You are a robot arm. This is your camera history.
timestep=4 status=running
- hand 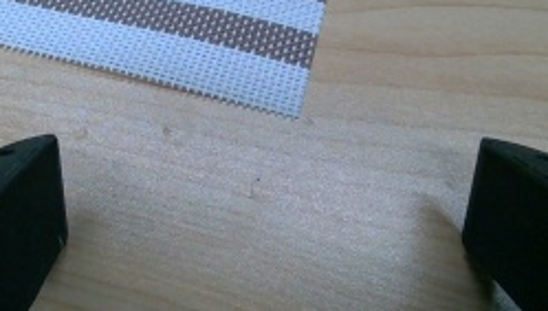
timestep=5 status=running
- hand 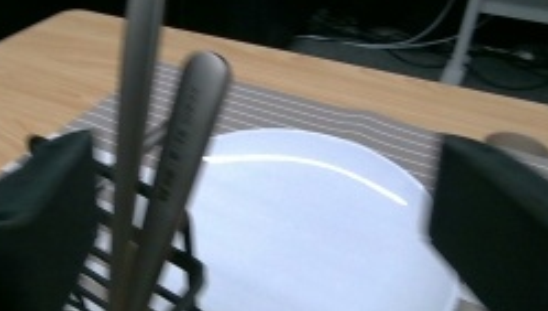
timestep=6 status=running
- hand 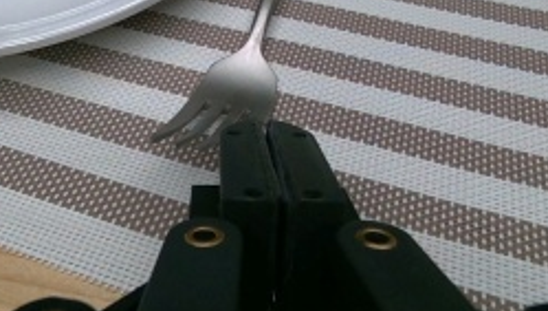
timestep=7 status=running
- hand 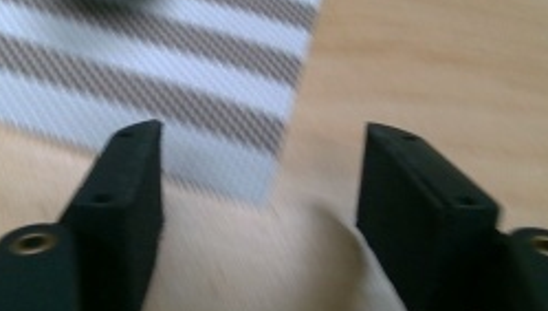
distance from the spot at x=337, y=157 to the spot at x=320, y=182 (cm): 0.9
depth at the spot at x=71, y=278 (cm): 5.6
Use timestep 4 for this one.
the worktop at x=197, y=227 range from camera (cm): 10.3
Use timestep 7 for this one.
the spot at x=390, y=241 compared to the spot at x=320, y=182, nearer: spot at x=390, y=241
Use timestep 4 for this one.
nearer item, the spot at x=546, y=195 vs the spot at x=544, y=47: spot at x=546, y=195
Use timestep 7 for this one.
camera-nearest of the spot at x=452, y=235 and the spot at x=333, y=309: spot at x=452, y=235
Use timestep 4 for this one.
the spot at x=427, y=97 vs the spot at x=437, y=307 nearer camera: spot at x=437, y=307
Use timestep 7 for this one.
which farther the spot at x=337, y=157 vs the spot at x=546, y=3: spot at x=546, y=3
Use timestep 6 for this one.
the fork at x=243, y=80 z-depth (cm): 14.8
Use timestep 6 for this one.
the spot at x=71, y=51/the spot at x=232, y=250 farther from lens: spot at x=71, y=51
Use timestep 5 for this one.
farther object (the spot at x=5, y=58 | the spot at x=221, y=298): spot at x=5, y=58
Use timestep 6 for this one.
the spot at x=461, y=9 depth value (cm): 17.8
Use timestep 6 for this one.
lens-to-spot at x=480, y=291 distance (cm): 12.0
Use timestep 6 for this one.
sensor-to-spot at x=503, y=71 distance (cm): 16.1
